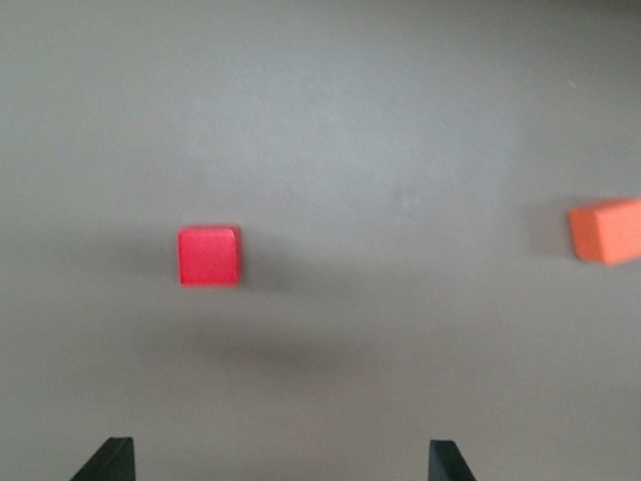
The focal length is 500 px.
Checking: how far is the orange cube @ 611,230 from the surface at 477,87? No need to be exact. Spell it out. eighteen centimetres
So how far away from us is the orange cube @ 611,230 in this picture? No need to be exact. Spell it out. forty-five centimetres
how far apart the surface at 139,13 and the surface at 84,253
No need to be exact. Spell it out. twenty-two centimetres
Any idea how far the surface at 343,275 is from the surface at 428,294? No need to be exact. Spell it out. nine centimetres
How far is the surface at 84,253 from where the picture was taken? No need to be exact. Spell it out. forty-six centimetres
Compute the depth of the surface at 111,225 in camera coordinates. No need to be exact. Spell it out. forty-six centimetres
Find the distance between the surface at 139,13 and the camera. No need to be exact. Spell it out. forty-five centimetres
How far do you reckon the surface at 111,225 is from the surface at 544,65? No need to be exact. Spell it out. forty-three centimetres
